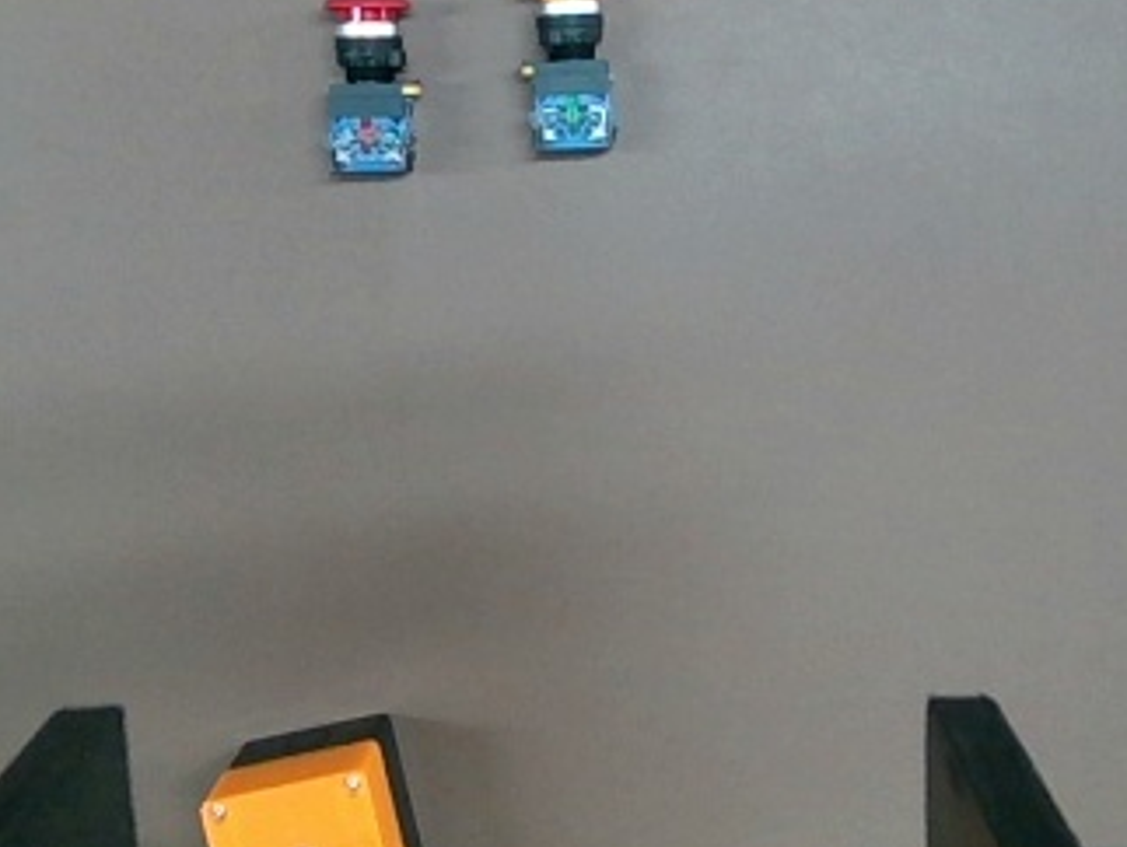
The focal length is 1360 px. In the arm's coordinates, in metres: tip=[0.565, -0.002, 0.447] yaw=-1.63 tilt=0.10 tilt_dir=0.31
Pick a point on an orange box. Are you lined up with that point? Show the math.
Orange box: at (309, 820)
Going straight down, the gripper lands at: (620, 343)
Error right in the picture: about -0.129 m
Error up in the picture: about -0.191 m
Picture right, in the arm's axes = (cos(yaw), sin(yaw)) = (cos(-1.63), sin(-1.63)) = (-0.059, -0.998)
Picture up, in the arm's axes = (-sin(yaw), cos(yaw)) = (0.998, -0.059)
Move = error right * picture right + error up * picture up = -0.129 * (-0.059, -0.998) + (-0.191) * (0.998, -0.059) = (-0.183, 0.140) m
Goal = tip + move = (0.565, -0.002) + (-0.183, 0.140) = (0.382, 0.138) m
Length of the move = sqrt((-0.183)^2 + 0.140^2) = 0.230 m
Lined up (within 0.02 m)? 0.230 >= 0.02, so no
